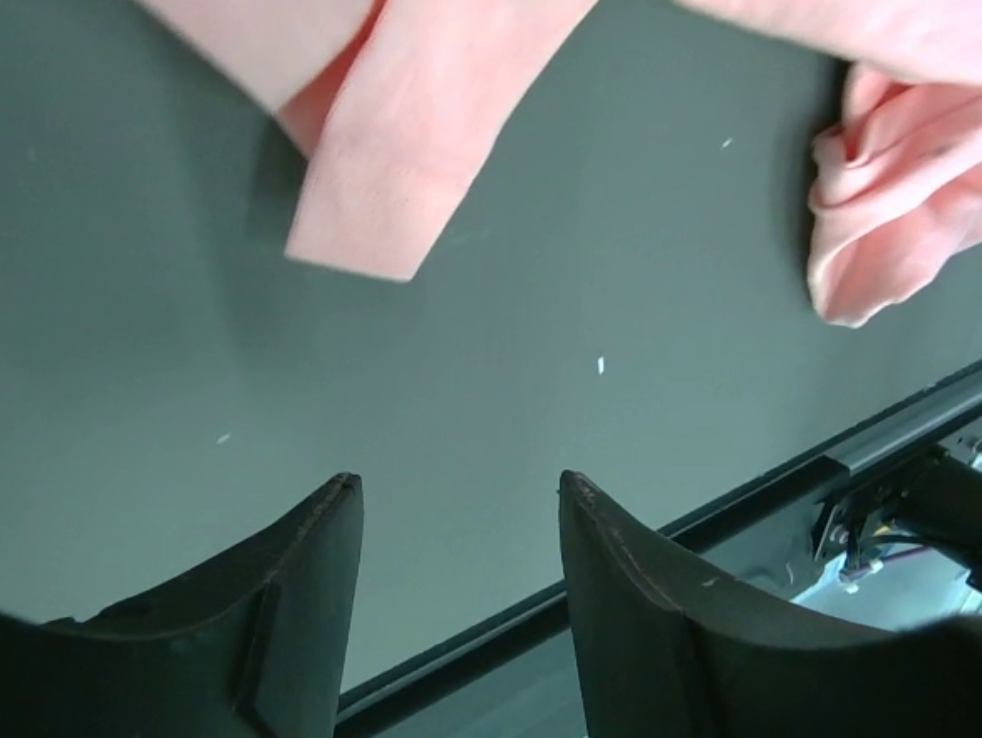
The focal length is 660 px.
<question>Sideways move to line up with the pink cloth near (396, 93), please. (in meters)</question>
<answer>Left 0.015 meters.</answer>
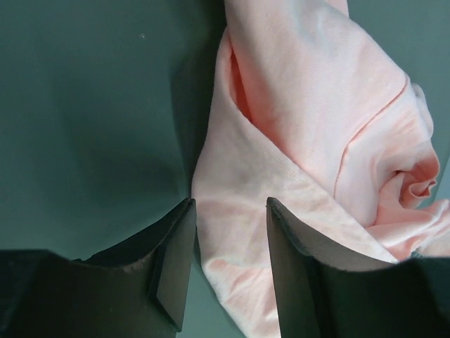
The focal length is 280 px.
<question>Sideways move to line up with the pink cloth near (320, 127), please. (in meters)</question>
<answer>Right 0.049 meters.</answer>
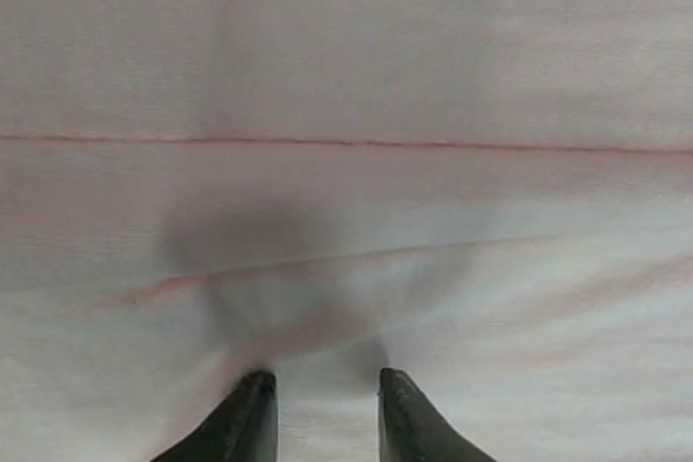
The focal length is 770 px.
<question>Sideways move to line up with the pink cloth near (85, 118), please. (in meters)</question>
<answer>Left 0.034 meters.</answer>
